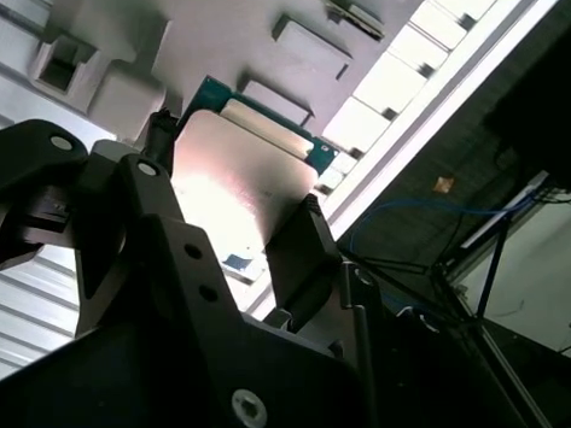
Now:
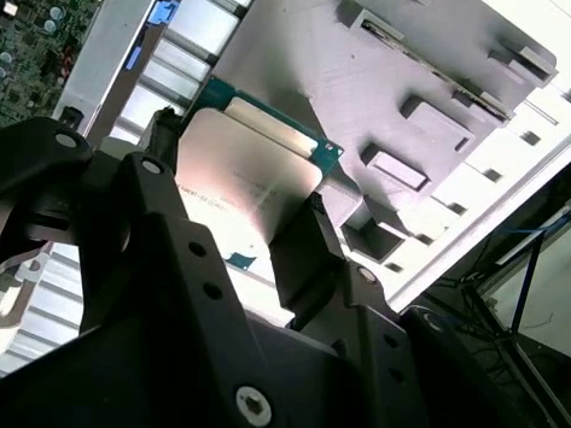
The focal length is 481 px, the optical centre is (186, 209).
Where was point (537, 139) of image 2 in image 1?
[432, 71]
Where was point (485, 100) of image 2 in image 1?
[357, 16]
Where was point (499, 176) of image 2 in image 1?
[395, 115]
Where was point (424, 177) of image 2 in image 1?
[307, 113]
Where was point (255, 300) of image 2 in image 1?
hidden
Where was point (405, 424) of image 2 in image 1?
on the gripper
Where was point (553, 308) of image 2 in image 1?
[524, 295]
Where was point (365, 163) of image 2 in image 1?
hidden
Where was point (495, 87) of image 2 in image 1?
[374, 5]
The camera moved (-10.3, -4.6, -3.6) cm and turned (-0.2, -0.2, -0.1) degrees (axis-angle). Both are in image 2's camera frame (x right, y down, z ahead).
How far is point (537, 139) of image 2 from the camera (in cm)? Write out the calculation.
Match in image 1: (432, 71)
Lens distortion: too large to triangulate
Depth by eye ≈ 38.3 cm
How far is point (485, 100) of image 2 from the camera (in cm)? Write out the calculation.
Match in image 1: (357, 16)
Lens distortion: small
Without the rotation = (357, 16) rotated by (0.2, 0.2, 0.1) degrees = (359, 14)
Shift in x = 359 − 485 = -126 px
Pixels from centre = 359 − 186 = 173 px
Depth = (focal length × move right − pixels from centre × move ahead) ÷ shift = (481 × (-10.3) − 173 × (-3.6)) ÷ (-126) = (-4954.3 − (-622.8)) ÷ (-126) = -4331.5 ÷ (-126) = 34.4 cm
